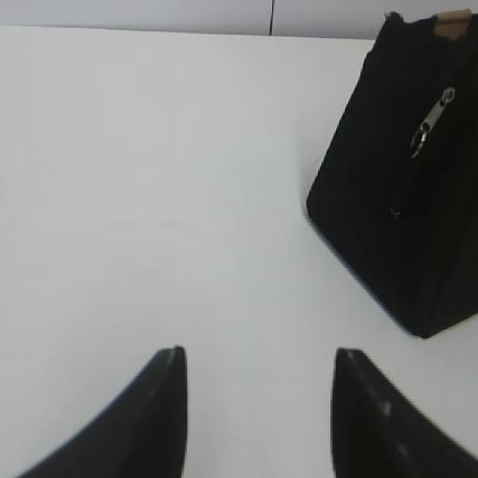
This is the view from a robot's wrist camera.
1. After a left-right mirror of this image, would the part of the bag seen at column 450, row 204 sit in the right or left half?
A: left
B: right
A
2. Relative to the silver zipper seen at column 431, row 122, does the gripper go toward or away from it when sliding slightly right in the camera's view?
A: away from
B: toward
B
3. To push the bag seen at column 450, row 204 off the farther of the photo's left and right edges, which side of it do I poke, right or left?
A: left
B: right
B
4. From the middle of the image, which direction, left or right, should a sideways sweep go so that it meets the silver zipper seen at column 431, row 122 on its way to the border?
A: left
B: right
B
